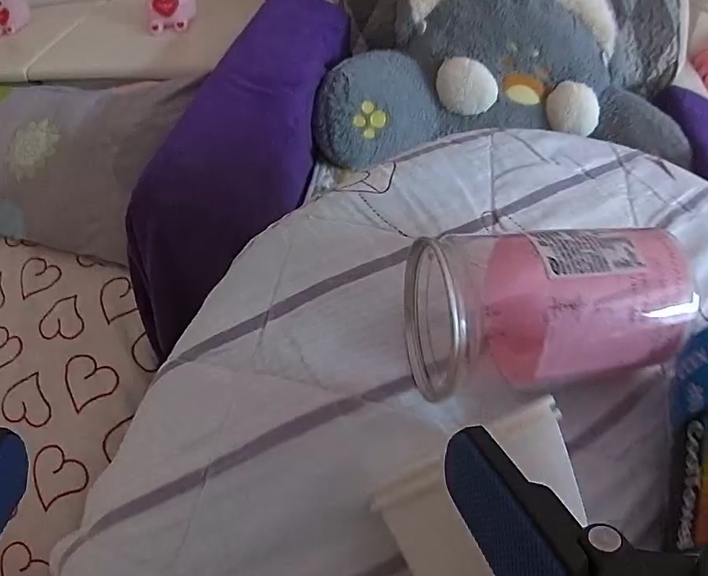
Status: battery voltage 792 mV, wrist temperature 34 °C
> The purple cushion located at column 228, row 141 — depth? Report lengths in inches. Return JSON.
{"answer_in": 21.2}
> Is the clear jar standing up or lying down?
Lying on its side
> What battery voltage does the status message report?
The reported battery voltage is 792 mV.
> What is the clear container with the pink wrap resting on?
It is resting on the white fabric with grey stripes.
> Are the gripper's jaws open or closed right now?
The gripper is open, with its two fingers spread wide apart.
